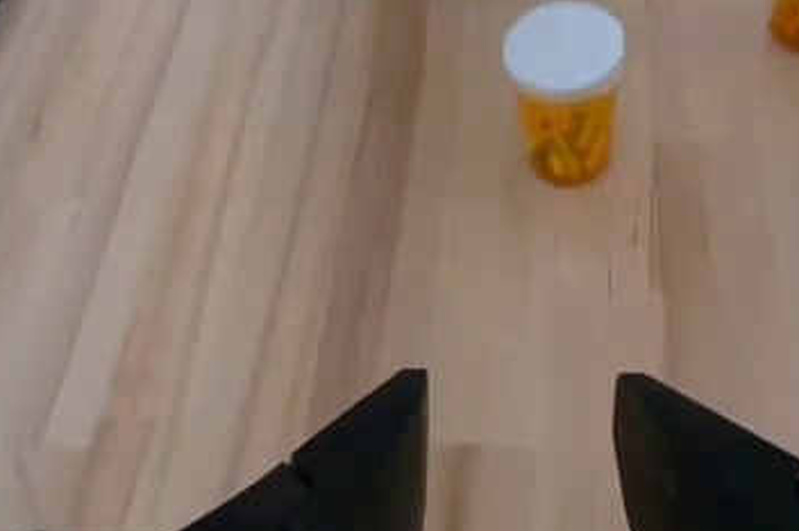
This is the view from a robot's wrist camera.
Question: Find the left/right offset of the white cap at (x=566, y=37) relative to the tips of the gripper. Reply in plain English.
Answer: In the left-right direction, the white cap at (x=566, y=37) is displaced from the claw by 26 millimetres to the right.

Question: on the wrist cam picture how far up or down is the white cap at (x=566, y=37) from where the fingers aim
Reply in plain English.
Answer: In the gripper's own frame, the white cap at (x=566, y=37)'s up/down displacement from the approach line is 49 millimetres up.

